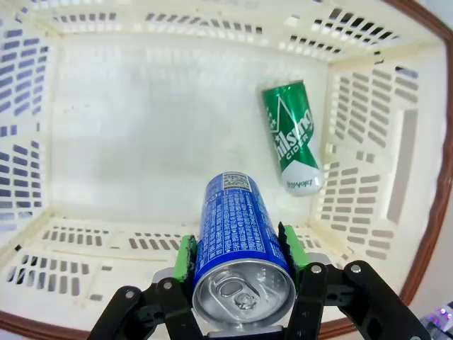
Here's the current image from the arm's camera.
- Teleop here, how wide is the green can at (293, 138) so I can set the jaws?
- 4.7 cm
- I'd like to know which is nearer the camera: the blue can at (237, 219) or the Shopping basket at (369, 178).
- the blue can
